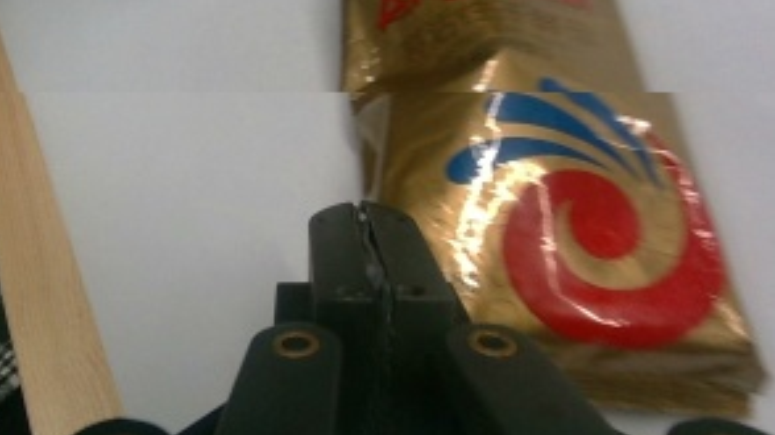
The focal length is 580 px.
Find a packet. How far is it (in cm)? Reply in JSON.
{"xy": [523, 151], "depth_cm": 12.5}
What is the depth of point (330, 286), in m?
0.082
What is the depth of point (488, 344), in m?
0.073
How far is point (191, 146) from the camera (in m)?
0.193
